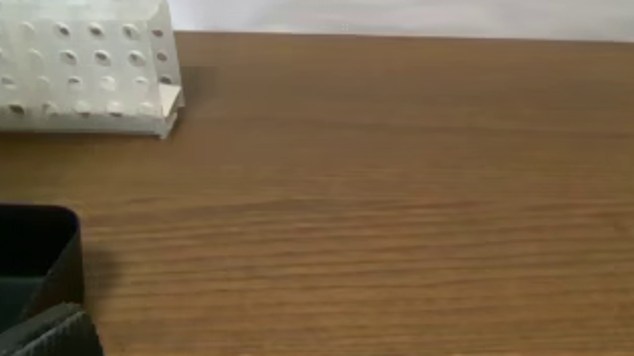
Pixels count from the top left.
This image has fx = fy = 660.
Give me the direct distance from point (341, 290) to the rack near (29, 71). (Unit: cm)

27.2 cm

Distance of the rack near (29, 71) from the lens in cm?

47.2 cm

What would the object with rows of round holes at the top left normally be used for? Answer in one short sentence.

It looks like a rack or basket, which would normally be used to hold or organize small items.

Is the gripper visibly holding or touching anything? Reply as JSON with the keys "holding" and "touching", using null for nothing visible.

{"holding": null, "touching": null}

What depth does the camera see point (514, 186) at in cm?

41.7 cm

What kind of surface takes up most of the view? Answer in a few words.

A brown wood-grain tabletop

